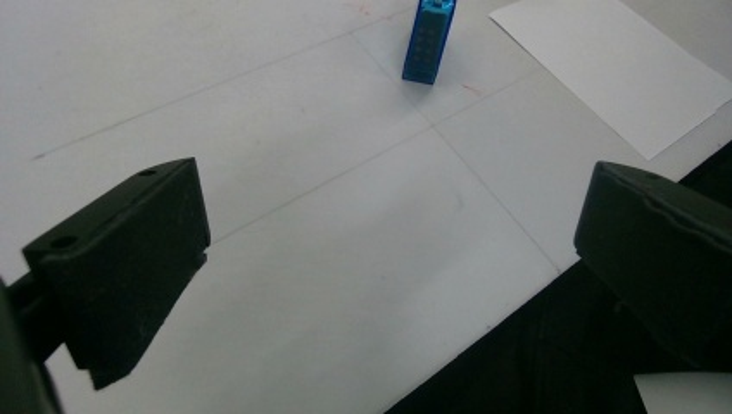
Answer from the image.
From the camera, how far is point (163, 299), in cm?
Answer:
7.5 centimeters
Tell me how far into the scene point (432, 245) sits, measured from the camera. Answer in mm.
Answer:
190 millimeters
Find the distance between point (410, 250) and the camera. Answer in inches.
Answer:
7.4 inches
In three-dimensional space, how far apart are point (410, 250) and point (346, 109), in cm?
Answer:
9.4 centimeters
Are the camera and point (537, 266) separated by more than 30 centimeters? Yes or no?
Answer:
no
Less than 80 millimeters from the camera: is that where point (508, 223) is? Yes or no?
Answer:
no
